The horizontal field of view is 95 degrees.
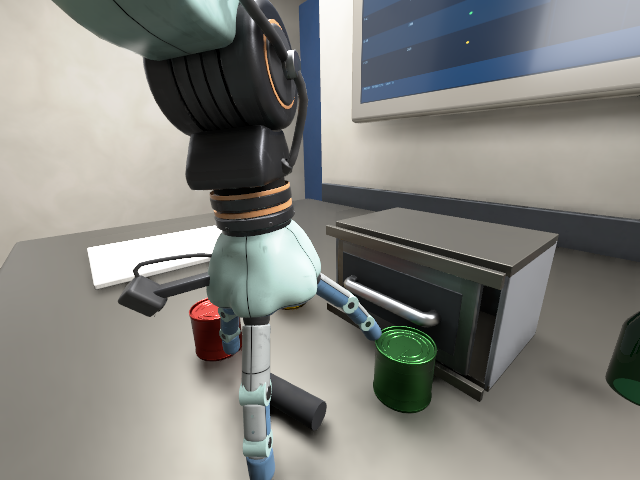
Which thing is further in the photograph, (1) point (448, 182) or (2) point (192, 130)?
(1) point (448, 182)

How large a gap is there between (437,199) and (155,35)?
97.1 cm

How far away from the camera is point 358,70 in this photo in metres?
1.013

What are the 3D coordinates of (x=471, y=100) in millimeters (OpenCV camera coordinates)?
(394, -363, 757)

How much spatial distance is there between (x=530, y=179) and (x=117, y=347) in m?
0.978

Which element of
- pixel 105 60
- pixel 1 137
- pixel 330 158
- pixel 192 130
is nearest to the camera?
pixel 192 130

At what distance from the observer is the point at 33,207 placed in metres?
2.372

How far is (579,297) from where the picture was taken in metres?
0.502

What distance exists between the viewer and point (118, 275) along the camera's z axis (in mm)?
587

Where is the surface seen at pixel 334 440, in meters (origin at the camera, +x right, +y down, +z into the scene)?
(0.013, 0.182, 0.264)

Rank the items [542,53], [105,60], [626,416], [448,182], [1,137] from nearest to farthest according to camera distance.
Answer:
1. [626,416]
2. [542,53]
3. [448,182]
4. [1,137]
5. [105,60]

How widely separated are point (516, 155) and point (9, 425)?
1.070 meters

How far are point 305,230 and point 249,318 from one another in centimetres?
74.4

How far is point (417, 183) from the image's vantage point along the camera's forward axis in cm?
104.9

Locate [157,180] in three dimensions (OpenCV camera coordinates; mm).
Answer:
(-1614, -591, 2893)

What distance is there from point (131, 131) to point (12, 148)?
32.28 inches

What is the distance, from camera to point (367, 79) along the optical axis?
992 millimetres

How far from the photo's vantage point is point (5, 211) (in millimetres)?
2277

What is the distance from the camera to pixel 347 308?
27.8cm

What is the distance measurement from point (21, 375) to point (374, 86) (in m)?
1.069

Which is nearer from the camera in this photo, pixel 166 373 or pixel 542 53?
pixel 166 373

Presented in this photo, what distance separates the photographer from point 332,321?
44.6 cm

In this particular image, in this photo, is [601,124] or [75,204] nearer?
[601,124]
